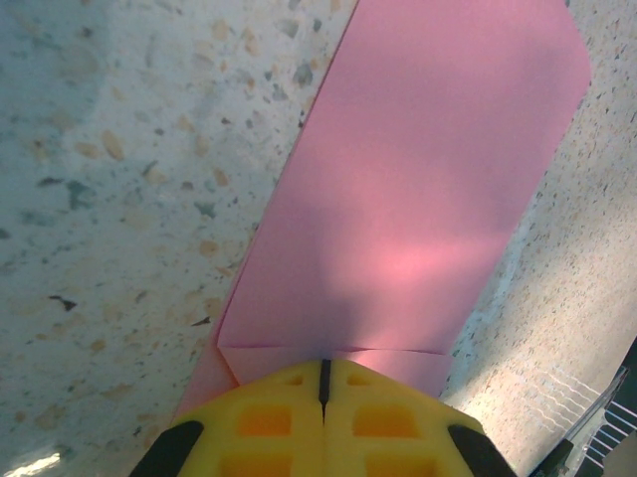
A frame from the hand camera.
<question>How far is point (504, 311) from where the picture was taken in m? Answer in JSON.</question>
<answer>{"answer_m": 0.157}</answer>
<question>depth check: point (156, 367) beyond point (563, 458)? Answer in JSON.</question>
<answer>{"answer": false}</answer>
<question>Which is at less depth: point (389, 151) or point (40, 139)? Answer in JSON.</question>
<answer>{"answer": "point (40, 139)"}</answer>
<question>what is distance of the paper near (418, 199) to the camera
Answer in m. Answer in JSON.</question>
<answer>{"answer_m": 0.092}</answer>
<question>What's the range from the camera to point (393, 276) in m? Answer in JSON.</question>
<answer>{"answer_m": 0.097}</answer>
<question>distance camera point (534, 112)
Answer in m. Answer in JSON.</question>
<answer>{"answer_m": 0.111}</answer>
<question>Compute the norm of the vector from point (534, 112) to the paper near (418, 199). Answer in m. Answer in JSON.</question>
<answer>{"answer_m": 0.051}</answer>
<question>What distance is there between point (389, 151) and point (563, 458) in m? Answer in JSON.</question>
<answer>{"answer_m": 0.492}</answer>
